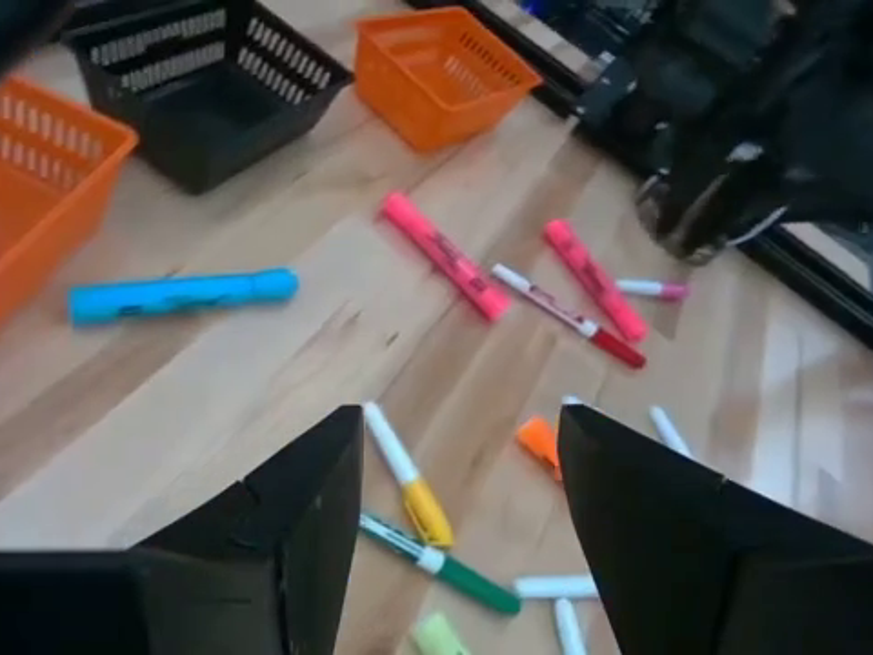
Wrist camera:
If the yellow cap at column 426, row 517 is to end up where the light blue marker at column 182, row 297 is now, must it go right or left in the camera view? Left.
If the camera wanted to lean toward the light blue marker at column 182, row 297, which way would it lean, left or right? Left.
